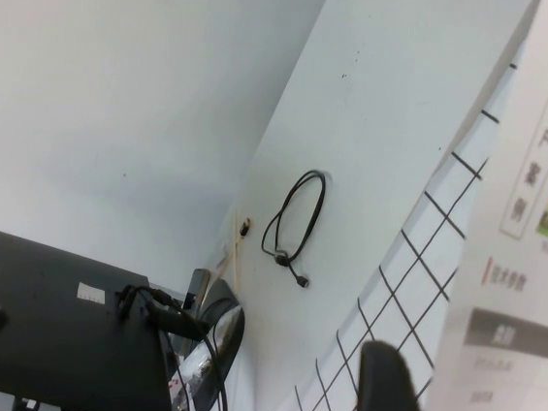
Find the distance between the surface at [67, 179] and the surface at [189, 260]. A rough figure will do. 377 mm.
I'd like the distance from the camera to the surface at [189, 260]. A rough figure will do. 1561 mm.
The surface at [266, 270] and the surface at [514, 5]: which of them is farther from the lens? The surface at [266, 270].
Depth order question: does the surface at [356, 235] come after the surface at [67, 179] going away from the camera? No.
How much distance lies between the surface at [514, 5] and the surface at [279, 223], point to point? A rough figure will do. 431 mm.
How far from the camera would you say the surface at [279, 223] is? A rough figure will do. 832 mm.
